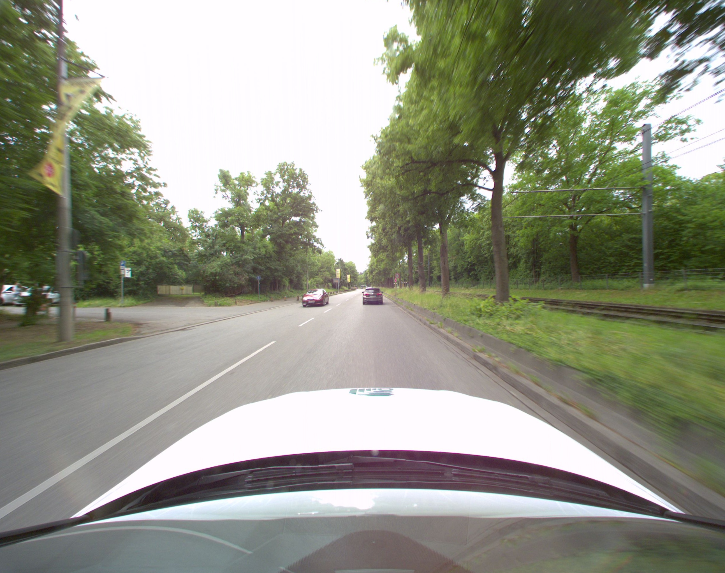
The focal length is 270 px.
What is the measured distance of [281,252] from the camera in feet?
123

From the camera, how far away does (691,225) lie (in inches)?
612

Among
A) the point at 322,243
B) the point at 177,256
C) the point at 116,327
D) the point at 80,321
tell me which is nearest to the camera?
the point at 116,327

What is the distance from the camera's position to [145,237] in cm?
1361

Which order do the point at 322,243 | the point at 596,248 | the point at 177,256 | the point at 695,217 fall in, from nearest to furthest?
the point at 695,217
the point at 596,248
the point at 177,256
the point at 322,243

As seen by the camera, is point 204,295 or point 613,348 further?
point 204,295

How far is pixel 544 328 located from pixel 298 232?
3269 cm

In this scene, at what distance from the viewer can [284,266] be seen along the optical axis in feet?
126

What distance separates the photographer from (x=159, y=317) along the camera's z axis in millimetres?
16450

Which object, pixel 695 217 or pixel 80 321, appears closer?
pixel 80 321

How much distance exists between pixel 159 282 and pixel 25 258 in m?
18.6

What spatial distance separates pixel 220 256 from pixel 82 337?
821 inches

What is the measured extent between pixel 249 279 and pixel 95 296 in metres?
12.7

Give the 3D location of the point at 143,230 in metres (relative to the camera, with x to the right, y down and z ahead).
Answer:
(-9.95, -2.50, 12.55)

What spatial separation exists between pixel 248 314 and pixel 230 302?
31.7 ft

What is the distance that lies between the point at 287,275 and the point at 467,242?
2901 cm

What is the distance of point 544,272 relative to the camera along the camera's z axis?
97.3 feet

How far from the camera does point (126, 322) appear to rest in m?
14.1

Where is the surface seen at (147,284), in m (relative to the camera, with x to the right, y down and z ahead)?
(-19.54, -0.17, 25.09)

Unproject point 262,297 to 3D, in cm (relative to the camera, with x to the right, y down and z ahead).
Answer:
(-1153, 119, 3163)

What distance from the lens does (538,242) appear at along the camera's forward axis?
1191 inches

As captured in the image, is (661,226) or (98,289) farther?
(98,289)

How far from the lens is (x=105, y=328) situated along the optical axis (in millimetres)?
11298
